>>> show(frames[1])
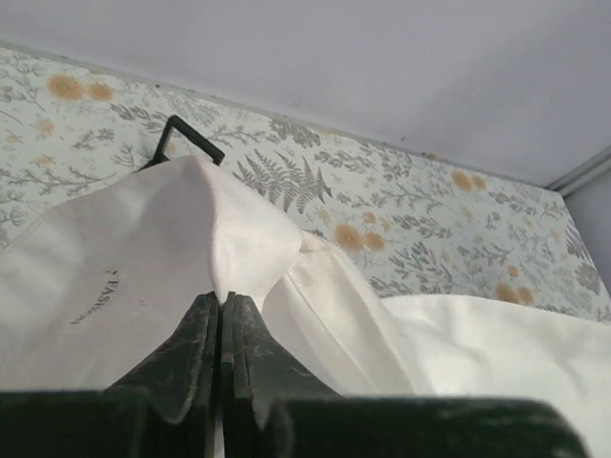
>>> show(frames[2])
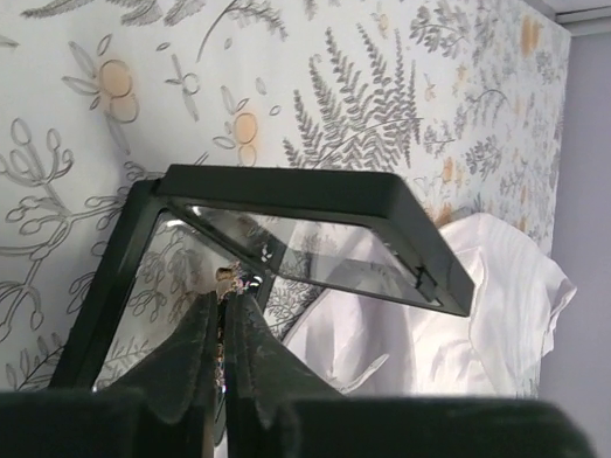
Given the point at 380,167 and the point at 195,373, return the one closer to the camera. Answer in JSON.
{"value": "point at 195,373"}
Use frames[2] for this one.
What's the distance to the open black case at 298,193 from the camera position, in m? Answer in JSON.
{"value_m": 0.107}
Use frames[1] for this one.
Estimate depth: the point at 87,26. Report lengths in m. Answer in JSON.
{"value_m": 0.557}
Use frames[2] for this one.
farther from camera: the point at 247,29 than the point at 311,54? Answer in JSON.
{"value": false}
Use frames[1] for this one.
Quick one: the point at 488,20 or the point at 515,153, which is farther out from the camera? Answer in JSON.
{"value": "point at 515,153"}
